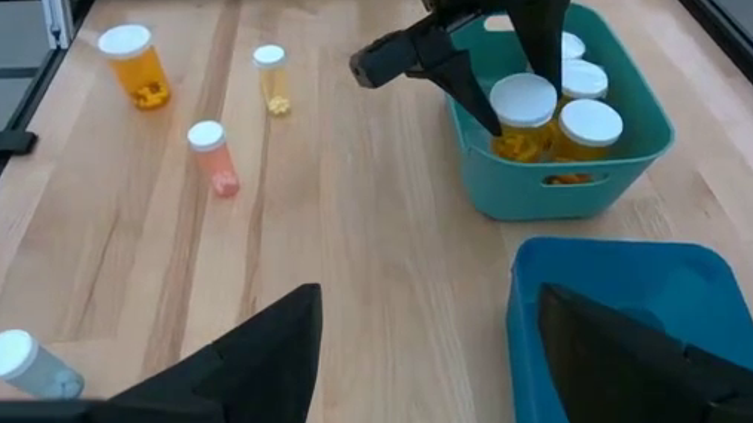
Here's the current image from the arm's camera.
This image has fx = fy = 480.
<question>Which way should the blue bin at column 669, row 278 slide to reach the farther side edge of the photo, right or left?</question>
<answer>left</answer>
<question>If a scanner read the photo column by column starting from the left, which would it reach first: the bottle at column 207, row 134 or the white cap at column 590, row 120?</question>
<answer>the bottle</answer>
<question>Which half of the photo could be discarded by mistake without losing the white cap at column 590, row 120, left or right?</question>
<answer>left</answer>
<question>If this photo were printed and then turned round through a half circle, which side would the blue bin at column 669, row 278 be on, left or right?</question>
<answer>left</answer>
